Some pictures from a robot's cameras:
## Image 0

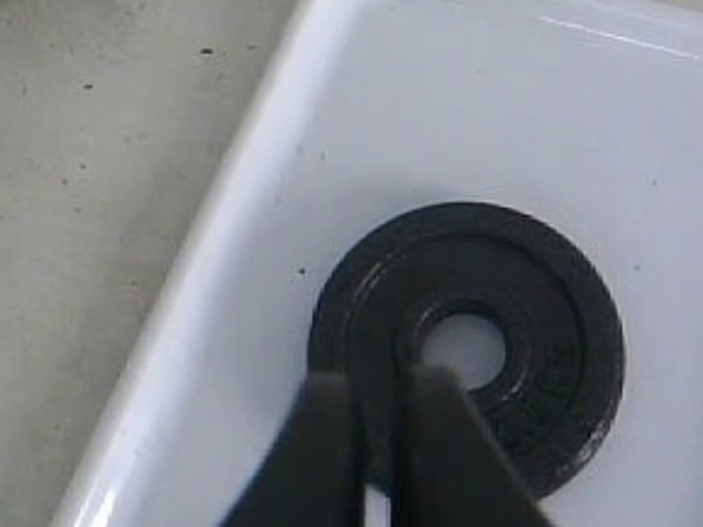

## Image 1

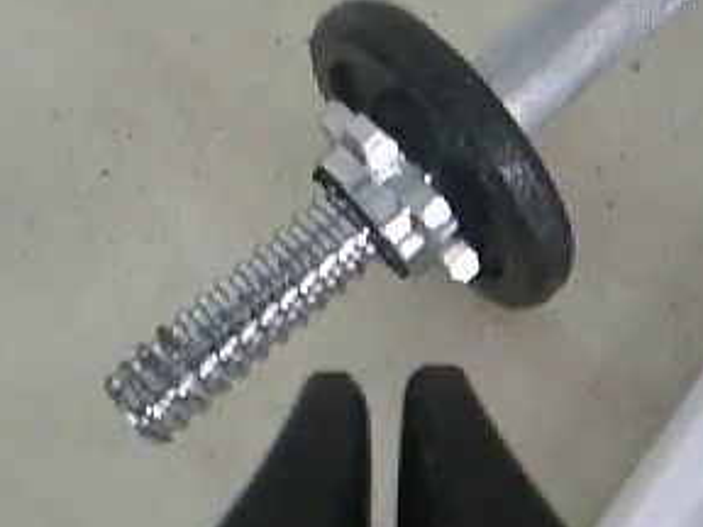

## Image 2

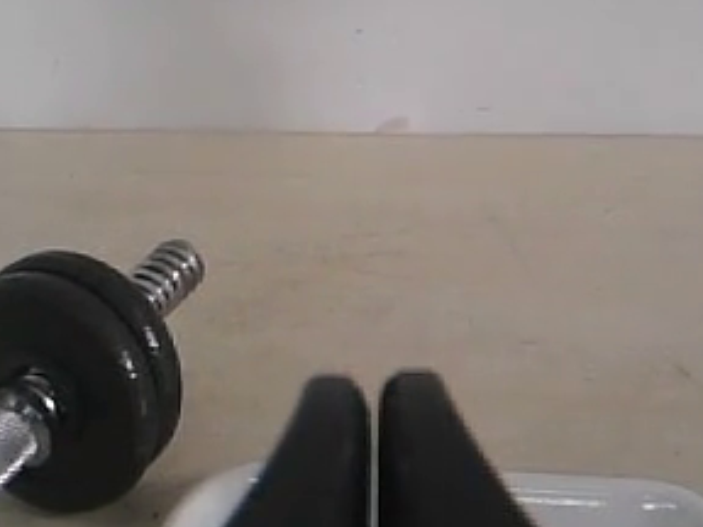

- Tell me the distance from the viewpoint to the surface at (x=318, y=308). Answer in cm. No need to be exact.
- 59 cm.
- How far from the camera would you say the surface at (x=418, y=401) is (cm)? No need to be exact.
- 11 cm.
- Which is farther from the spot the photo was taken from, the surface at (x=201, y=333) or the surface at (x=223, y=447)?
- The surface at (x=201, y=333).
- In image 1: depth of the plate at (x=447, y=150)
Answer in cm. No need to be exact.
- 29 cm.
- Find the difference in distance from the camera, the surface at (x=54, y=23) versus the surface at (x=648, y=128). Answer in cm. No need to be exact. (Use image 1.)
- 9 cm.
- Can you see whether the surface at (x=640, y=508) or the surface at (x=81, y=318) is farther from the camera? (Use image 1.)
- The surface at (x=81, y=318).
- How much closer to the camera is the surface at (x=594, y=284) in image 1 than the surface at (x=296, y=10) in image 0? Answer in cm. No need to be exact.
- 7 cm.
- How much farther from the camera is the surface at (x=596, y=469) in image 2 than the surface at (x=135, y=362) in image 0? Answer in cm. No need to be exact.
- 8 cm.
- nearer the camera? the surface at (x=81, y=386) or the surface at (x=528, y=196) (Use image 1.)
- The surface at (x=528, y=196).
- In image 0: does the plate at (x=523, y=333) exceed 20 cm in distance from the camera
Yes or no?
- Yes.
